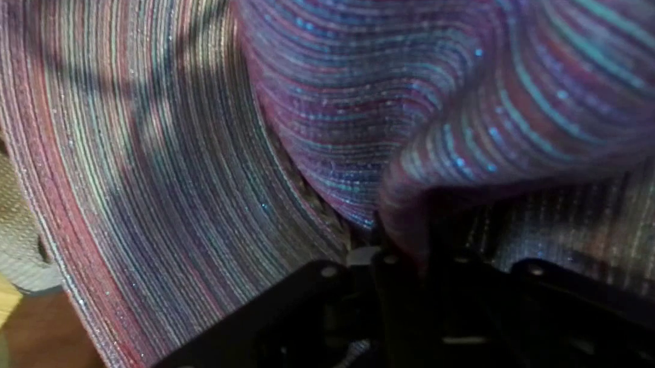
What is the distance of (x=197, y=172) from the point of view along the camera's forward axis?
0.17 meters

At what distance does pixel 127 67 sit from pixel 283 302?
0.11 m

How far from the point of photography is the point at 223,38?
176mm

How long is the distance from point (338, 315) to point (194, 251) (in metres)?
0.07

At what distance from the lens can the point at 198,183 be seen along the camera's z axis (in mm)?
167

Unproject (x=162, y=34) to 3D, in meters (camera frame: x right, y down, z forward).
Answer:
(-0.064, -0.058, 0.171)

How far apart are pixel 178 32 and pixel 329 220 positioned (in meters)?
0.09

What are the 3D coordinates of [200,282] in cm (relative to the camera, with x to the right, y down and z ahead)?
(-4.6, 3.6, 16.0)

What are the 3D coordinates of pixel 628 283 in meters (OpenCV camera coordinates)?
(0.089, 0.030, 0.133)

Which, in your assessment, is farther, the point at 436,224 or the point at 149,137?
the point at 149,137

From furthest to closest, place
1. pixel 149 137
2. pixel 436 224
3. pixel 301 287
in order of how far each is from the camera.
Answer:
pixel 149 137
pixel 436 224
pixel 301 287

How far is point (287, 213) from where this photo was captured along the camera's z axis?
168mm

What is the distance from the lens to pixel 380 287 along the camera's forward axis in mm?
107

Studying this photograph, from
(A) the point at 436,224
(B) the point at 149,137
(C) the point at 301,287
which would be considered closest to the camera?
(C) the point at 301,287

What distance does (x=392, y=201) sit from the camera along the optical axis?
0.14 m

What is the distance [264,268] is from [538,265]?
9.3cm

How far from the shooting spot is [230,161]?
170mm

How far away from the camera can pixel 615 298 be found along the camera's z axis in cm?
10.7

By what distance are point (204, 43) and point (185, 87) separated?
0.064 ft

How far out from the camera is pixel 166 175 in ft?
0.54

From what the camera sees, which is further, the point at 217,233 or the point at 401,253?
the point at 217,233

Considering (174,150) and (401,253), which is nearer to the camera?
(401,253)

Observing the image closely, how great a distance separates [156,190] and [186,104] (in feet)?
0.12
